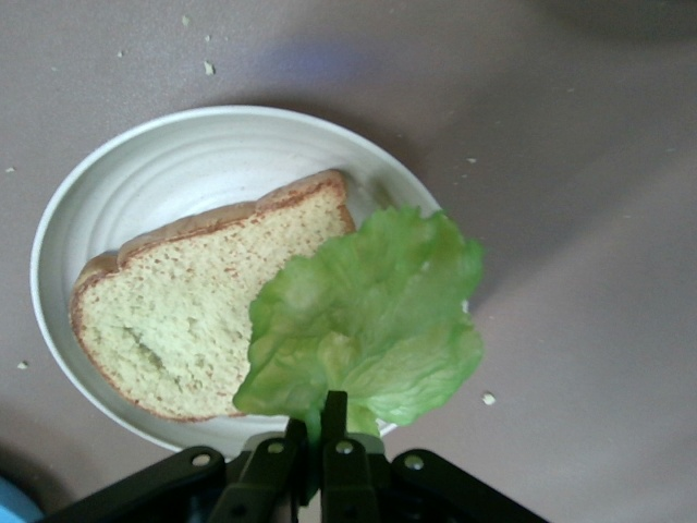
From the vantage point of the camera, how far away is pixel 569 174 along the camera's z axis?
20.4cm

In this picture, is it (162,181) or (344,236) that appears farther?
(162,181)

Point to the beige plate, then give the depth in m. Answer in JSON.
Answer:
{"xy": [208, 175], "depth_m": 0.182}

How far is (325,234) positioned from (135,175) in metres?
0.08

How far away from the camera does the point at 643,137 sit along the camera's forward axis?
197 mm

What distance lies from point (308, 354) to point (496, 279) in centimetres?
12.7

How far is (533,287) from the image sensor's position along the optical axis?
0.762 ft

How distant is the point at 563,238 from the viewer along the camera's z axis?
21.9cm

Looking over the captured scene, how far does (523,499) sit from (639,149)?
0.27 meters

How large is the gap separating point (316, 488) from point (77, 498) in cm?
26.4

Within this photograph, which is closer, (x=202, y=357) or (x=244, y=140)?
(x=244, y=140)

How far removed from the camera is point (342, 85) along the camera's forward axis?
0.590 ft

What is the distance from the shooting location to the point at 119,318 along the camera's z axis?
20.0 centimetres

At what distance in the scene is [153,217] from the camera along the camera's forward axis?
189 millimetres

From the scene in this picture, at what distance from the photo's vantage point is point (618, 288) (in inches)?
9.29

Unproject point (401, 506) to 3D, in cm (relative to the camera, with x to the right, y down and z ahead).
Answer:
(1.3, 6.2, 10.6)

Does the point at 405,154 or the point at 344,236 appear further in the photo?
the point at 405,154

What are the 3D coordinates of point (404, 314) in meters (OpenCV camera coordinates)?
(0.019, 0.018, 0.147)
